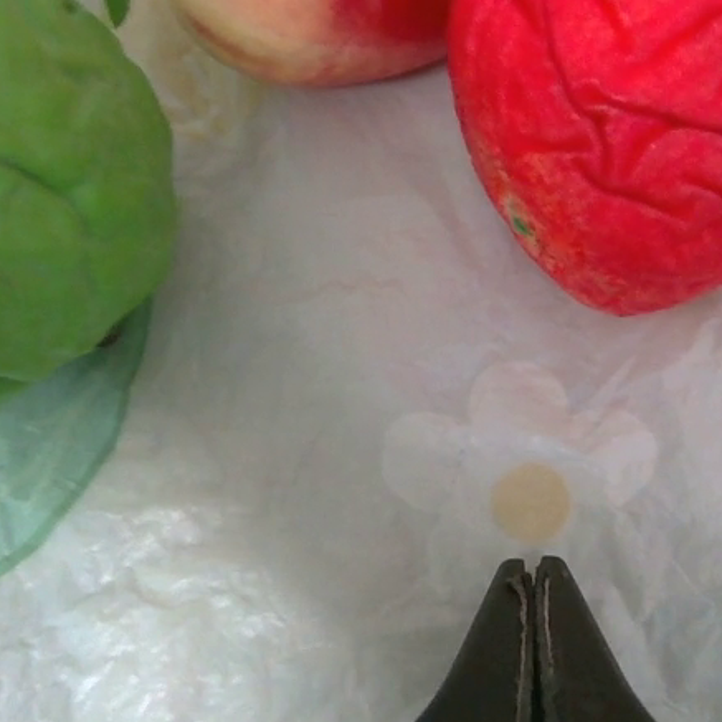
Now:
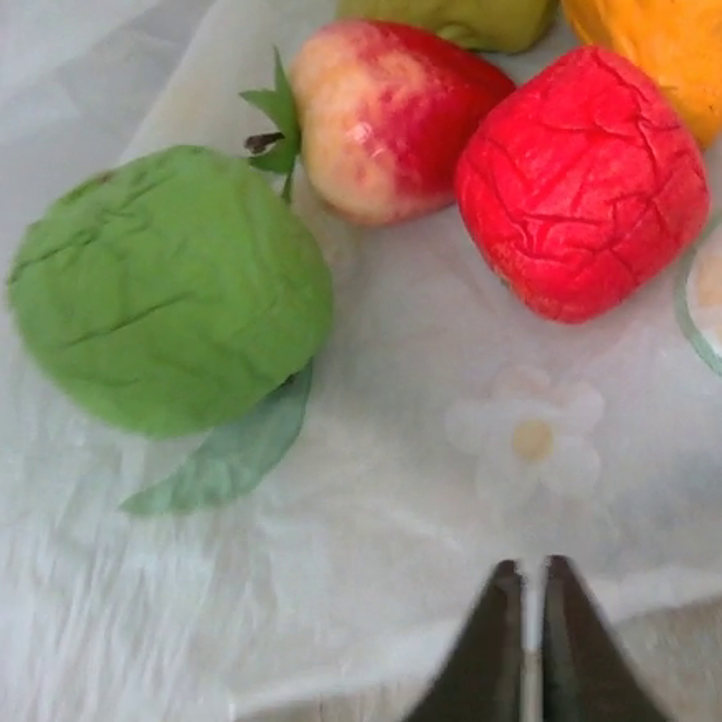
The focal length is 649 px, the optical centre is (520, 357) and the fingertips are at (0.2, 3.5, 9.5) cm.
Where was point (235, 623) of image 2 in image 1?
out of view
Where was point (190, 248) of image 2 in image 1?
out of view
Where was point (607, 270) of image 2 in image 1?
out of view
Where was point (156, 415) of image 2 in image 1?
out of view
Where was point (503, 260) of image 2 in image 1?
[538, 187]
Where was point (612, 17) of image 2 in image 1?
out of view
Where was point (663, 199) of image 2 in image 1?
out of view
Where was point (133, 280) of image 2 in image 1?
out of view
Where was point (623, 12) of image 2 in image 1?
out of view
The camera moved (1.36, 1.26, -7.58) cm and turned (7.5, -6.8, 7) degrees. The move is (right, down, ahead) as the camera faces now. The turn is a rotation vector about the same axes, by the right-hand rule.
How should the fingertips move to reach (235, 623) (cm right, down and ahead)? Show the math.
Match in image 1: out of view, so can't triangulate
Depth by eye ≈ 16.3 cm
Right of the camera = (x - centre x) · depth / focal length = (235 - 520) · 16.3 / 649 = -7.2 cm
Down from the camera = (y - centre y) · depth / focal length = (623 - 357) · 16.3 / 649 = 6.7 cm
From the fingertips = (right, down, depth) - fingertips = (-7.2, 6.7, 16.3) - (0.2, 3.5, 9.5) = (-7.4, 3.2, 6.8) cm
Between the fingers? no
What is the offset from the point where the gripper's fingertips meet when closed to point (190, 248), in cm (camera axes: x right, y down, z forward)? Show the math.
Match in image 1: out of view, so can't triangulate
Depth by eye ≈ 14.0 cm
Right of the camera = (x - centre x) · depth / focal length = (190 - 520) · 14.0 / 649 = -7.1 cm
Down from the camera = (y - centre y) · depth / focal length = (248 - 357) · 14.0 / 649 = -2.4 cm
From the fingertips = (right, down, depth) - fingertips = (-7.1, -2.4, 14.0) - (0.2, 3.5, 9.5) = (-7.3, -5.9, 4.5) cm
Between the fingers? no
